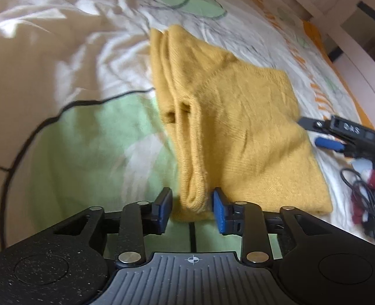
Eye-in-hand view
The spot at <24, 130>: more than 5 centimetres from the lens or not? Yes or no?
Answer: Yes.
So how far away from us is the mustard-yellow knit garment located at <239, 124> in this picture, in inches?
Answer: 7.3 inches.
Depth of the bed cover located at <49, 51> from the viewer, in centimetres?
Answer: 14.1 centimetres.
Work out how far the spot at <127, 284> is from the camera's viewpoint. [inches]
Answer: 2.0 inches.
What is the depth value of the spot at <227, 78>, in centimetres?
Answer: 21.5 centimetres.
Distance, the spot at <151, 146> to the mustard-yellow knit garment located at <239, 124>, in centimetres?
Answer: 8.0 centimetres.
